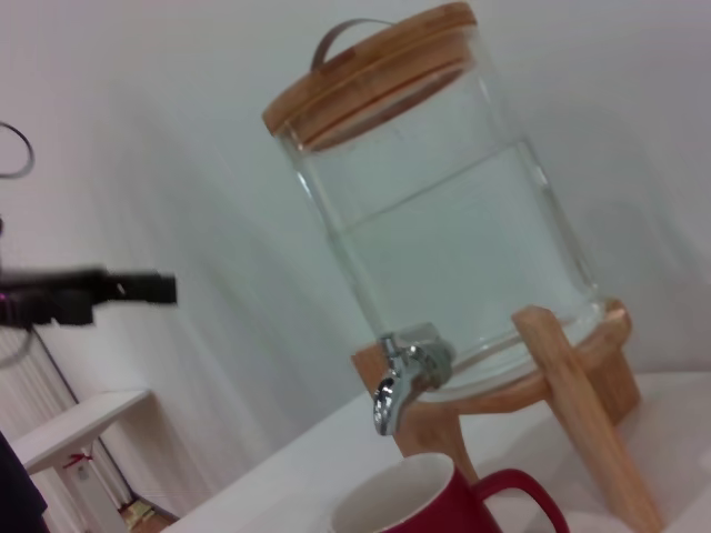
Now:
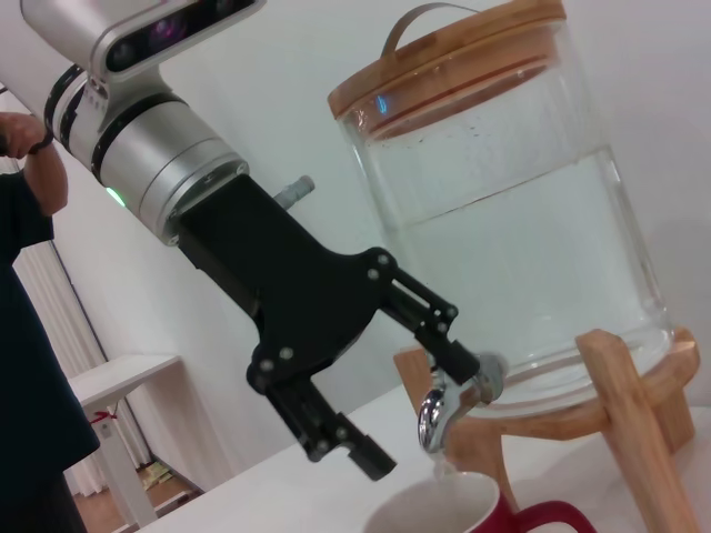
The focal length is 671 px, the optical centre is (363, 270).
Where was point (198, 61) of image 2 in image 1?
[141, 93]
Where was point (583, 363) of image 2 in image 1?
[523, 340]
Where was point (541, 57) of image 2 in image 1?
[457, 60]
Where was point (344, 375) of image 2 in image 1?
[315, 387]
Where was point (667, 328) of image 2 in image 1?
[597, 301]
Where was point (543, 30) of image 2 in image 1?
[456, 36]
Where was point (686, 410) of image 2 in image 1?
[630, 377]
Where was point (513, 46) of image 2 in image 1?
[428, 53]
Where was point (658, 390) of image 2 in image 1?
[591, 357]
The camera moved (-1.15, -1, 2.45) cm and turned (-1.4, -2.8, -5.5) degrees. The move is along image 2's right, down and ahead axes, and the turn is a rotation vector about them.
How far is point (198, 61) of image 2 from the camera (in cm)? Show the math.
Match in image 1: (141, 93)
Lens distortion: small
With the camera's turn undone = (141, 93) rotated by (1.4, 2.8, 5.5) degrees = (194, 59)
Shift in x = 194 - 198 = -4 px, too small to triangulate
Estimated depth ≈ 105.0 cm
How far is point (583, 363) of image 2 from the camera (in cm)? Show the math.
Match in image 1: (523, 340)
Lens distortion: small
With the camera's turn undone = (523, 340) rotated by (1.4, 2.8, 5.5) degrees = (551, 341)
Shift in x = 551 - 583 = -32 px
Pixels from centre = 551 - 363 = 188 px
Depth = (focal length · move right - pixels from centre · move ahead) / shift = (671 · (-1.15) - 188 · 2.45) / (-32) = (-771.65 - 460.6) / (-32) = -1232.25 / (-32) = 38.5 cm
